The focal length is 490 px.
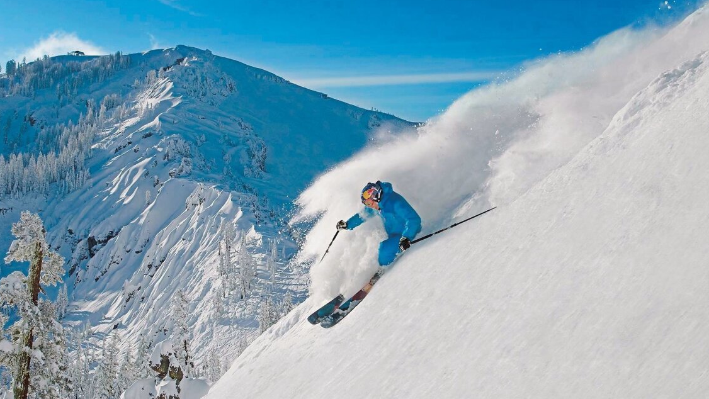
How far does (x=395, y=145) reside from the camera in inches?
449

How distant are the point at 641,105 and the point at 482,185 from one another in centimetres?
256

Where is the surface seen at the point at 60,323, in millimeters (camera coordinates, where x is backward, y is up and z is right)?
(-13808, -3477, -8225)

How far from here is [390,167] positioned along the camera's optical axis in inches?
387

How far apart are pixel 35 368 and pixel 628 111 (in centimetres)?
1465

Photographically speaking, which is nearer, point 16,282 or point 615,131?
point 615,131

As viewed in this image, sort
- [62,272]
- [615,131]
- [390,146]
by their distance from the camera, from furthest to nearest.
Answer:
[62,272]
[390,146]
[615,131]

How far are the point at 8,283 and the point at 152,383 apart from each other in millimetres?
6347

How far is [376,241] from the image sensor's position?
27.4ft

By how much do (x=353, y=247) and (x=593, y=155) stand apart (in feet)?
13.7

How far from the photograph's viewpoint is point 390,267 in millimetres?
7626

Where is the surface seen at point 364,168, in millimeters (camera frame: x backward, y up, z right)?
(-10577, 655, 212)

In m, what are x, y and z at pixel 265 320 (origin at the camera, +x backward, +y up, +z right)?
(-71.87, -17.56, -12.95)

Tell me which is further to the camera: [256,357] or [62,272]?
[62,272]

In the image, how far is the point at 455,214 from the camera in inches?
303

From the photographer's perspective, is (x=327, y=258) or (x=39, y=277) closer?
(x=327, y=258)

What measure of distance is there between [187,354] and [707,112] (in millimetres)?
27048

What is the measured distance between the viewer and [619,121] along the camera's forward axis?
609 centimetres

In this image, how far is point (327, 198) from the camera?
1091 cm

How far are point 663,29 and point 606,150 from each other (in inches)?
196

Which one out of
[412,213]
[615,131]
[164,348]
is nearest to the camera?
[615,131]

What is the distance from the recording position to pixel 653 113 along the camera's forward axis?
574cm

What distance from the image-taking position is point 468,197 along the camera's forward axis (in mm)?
8013
